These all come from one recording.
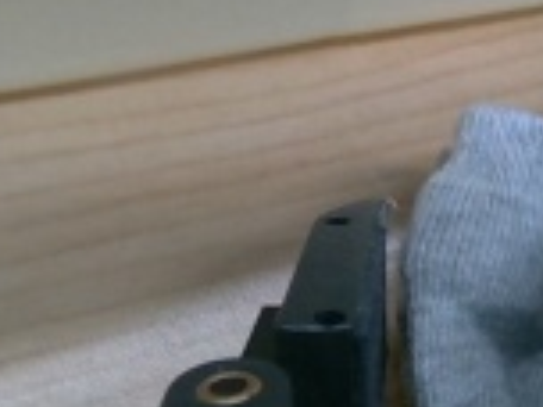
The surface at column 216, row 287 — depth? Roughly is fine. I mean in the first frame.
around 119 mm

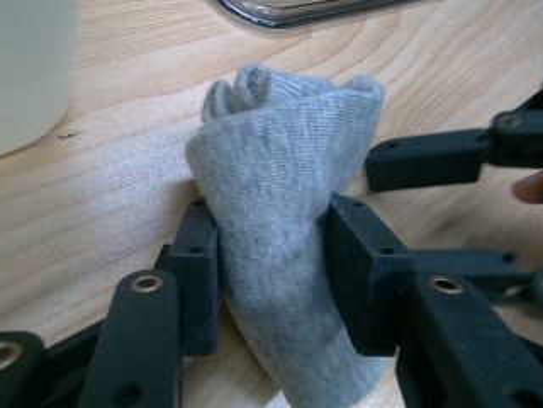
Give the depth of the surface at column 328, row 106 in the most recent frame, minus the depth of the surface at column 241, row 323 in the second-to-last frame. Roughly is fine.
-32 mm

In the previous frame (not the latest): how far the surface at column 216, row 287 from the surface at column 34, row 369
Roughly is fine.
around 27 mm

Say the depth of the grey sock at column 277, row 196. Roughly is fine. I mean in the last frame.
around 84 mm

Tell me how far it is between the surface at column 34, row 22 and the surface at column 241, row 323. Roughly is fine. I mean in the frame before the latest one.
around 51 mm

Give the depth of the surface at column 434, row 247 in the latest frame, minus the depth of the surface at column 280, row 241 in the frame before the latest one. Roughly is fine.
37 mm

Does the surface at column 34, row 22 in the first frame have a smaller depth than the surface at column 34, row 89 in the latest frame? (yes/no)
no

